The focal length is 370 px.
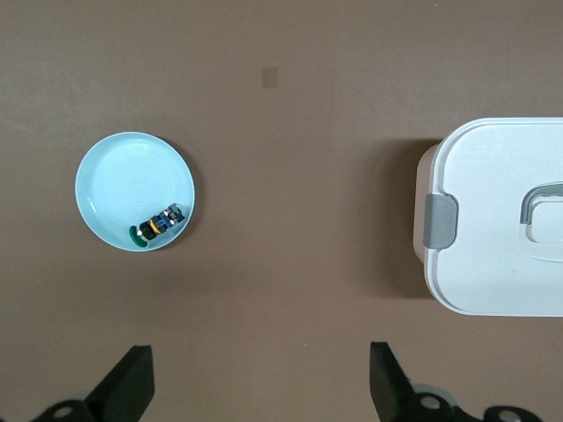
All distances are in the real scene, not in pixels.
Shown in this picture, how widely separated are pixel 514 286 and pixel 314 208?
0.950 ft

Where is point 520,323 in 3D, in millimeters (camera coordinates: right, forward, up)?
(400, 602, -189)

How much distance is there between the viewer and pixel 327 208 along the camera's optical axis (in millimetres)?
583

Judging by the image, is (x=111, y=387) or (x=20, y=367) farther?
(x=20, y=367)

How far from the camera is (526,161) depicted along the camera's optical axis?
41.8 cm

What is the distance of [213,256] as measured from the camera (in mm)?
600

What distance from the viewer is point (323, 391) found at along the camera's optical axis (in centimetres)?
63.0

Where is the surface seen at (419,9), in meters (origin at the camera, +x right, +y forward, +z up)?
(0.203, 0.535, 0.298)

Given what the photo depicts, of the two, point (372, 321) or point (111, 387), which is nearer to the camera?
point (111, 387)

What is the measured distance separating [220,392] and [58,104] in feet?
1.771

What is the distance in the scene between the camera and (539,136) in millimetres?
412

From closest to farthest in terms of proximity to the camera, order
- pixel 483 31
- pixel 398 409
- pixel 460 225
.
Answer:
1. pixel 398 409
2. pixel 460 225
3. pixel 483 31

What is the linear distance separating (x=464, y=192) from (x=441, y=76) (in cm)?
22.2

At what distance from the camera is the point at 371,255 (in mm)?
592

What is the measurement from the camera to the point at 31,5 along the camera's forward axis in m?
0.550

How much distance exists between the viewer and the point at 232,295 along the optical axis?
1.997ft

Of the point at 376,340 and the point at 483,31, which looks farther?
the point at 376,340

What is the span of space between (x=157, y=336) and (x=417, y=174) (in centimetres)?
49.9

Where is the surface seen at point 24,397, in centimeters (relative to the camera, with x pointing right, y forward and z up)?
(-45.2, 64.7, -32.8)

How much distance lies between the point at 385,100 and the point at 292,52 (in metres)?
0.158

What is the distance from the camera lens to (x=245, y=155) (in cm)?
57.4

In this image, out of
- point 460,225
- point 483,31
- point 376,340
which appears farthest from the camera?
point 376,340

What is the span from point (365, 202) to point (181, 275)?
321 mm
